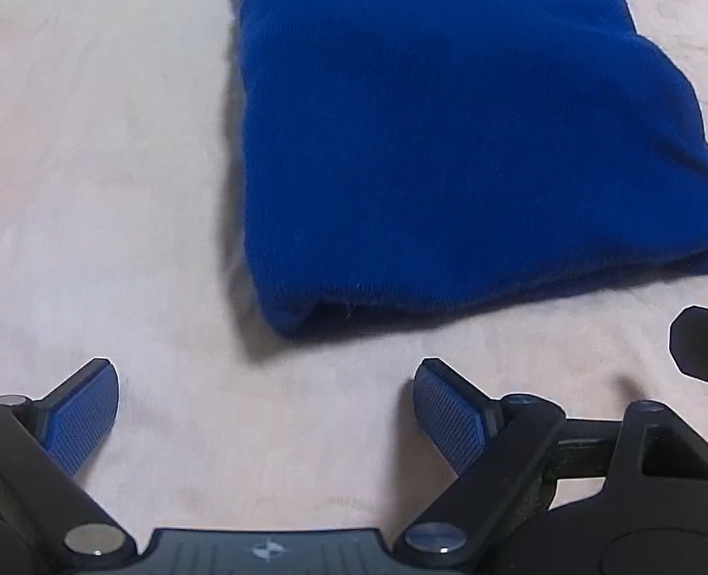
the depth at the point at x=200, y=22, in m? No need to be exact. 0.29 meters
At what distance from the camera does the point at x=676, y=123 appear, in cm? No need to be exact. 21 centimeters
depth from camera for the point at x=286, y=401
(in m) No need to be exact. 0.16 meters
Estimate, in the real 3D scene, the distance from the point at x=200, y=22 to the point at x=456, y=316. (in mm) 227 millimeters
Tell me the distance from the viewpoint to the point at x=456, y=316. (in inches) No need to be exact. 7 inches
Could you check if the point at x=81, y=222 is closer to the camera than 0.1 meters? no
